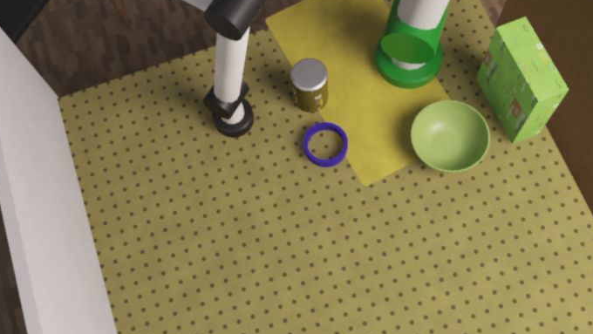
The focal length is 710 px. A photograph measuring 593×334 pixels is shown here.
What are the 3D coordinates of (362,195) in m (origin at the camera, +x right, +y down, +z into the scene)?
(0.134, 0.059, 1.434)

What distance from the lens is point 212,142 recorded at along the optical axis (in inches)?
58.80

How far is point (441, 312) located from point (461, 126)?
387 mm

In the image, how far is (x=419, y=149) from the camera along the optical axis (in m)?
1.436

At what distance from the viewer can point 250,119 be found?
57.96 inches

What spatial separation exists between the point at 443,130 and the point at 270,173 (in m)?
0.370

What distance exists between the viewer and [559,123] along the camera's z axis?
181.1 cm

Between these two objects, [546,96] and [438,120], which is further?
[438,120]

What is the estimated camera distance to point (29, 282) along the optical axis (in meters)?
0.999

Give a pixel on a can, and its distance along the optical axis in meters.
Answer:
(310, 85), 1.405 meters

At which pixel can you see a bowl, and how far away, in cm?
[450,136], 146.4 cm

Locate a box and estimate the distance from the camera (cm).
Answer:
[520, 80], 130.7 cm

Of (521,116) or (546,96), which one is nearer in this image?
(546,96)

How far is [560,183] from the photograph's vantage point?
55.93 inches

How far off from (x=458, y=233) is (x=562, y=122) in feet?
1.912

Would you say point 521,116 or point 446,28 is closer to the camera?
point 521,116

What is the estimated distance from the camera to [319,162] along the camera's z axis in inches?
56.63

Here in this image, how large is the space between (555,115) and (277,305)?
0.927m

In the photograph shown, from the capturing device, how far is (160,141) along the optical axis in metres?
1.501

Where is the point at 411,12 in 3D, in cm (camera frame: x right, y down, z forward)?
(21.1, -28.3, 130.3)
